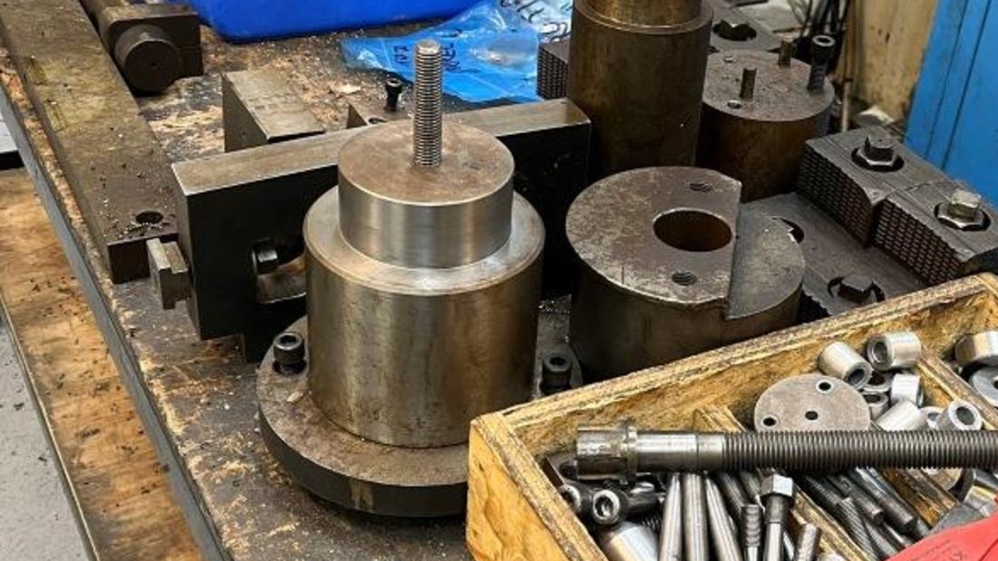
In this picture, how far from the camera is the metal bushing @ 408,315?
A: 34.7 in
B: 22.0 in
=> A
What's your best estimate of how long the metal bushing @ 408,315 is?
A: 8.5 in
B: 17.5 in
=> A
